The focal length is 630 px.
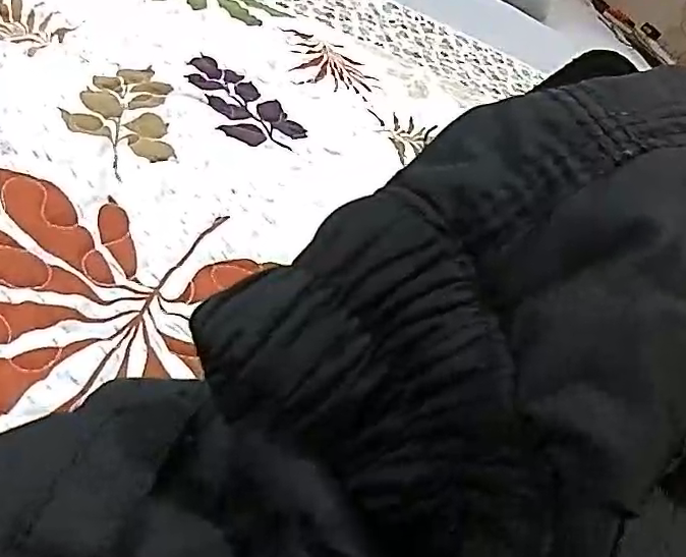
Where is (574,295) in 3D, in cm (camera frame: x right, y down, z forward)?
(4.2, 0.2, 10.8)

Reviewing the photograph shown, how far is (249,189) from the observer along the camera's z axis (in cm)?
25.7

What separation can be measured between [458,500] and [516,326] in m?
0.033

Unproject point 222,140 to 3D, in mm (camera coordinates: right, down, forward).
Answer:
(-55, -64, 276)

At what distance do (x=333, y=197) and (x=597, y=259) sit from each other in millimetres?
187

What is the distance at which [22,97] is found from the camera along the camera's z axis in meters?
0.230

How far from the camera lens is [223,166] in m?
0.261

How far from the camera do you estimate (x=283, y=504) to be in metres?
0.114

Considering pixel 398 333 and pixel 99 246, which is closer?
pixel 398 333

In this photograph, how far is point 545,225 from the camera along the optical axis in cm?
11.4

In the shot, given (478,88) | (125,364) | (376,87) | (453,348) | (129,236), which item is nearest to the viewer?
(453,348)

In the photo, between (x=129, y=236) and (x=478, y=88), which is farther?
(x=478, y=88)

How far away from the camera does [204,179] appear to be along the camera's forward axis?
0.809ft

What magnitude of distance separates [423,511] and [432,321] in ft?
0.114

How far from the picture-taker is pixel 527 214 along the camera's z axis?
0.115 metres

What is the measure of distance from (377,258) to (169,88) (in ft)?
0.714

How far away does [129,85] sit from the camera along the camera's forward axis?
0.278m

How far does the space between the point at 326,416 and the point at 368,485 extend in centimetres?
1.5

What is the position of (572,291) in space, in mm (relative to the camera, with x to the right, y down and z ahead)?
(41, 1, 109)

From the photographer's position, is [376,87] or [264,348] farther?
[376,87]

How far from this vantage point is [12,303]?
16.4 centimetres

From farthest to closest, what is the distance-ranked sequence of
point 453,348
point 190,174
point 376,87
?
point 376,87
point 190,174
point 453,348

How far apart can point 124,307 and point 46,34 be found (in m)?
0.191
